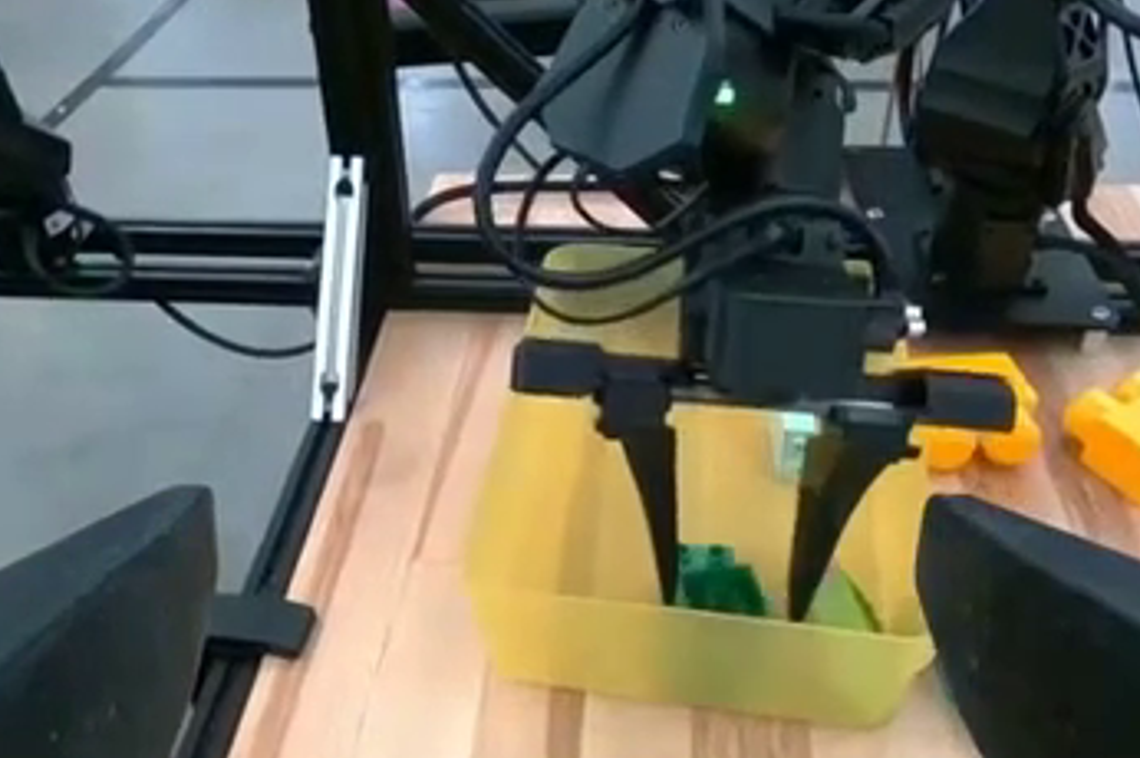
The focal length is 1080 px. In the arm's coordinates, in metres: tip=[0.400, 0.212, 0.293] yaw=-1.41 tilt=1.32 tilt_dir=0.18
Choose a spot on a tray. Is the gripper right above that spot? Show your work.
Tray: at (670, 644)
Where the gripper would land: below the picture
Error right in the picture ≈ 0.045 m
Error up in the picture ≈ 0.194 m
Picture right, in the arm's axes = (cos(yaw), sin(yaw)) = (cos(-1.41), sin(-1.41)) = (0.160, -0.987)
Picture up, in the arm's axes = (-sin(yaw), cos(yaw)) = (0.987, 0.160)
Move = error right × picture right + error up × picture up = 0.045 × (0.160, -0.987) + 0.194 × (0.987, 0.160) = (0.199, -0.013) m
New position = tip + move = (0.400, 0.212) + (0.199, -0.013) = (0.599, 0.199) m
Length of the move = √(0.199² + (-0.013)²) = 0.199 m
Lined up (within 0.02 m)? 0.199 ≥ 0.02, so no
